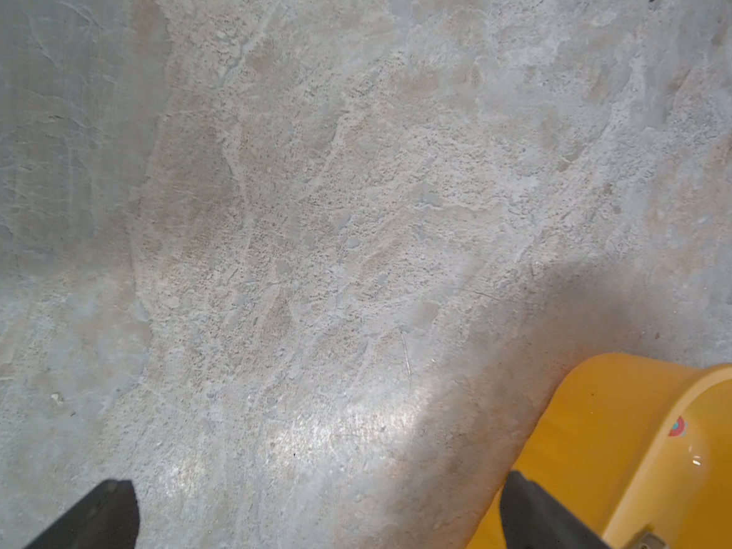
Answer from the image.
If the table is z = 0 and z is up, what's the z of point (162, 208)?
approximately 0.0 centimeters

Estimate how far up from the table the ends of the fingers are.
approximately 9.9 centimeters

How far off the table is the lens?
approximately 18.7 centimeters

